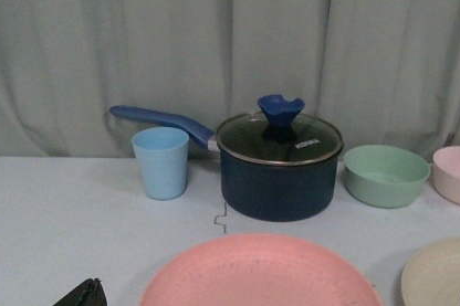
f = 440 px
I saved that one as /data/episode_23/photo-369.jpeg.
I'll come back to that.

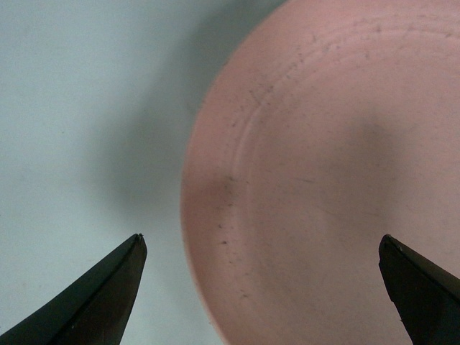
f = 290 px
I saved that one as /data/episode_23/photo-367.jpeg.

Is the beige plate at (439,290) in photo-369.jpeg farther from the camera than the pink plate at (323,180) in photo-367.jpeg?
yes
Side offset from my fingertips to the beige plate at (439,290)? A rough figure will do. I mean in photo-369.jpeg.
right 203 mm
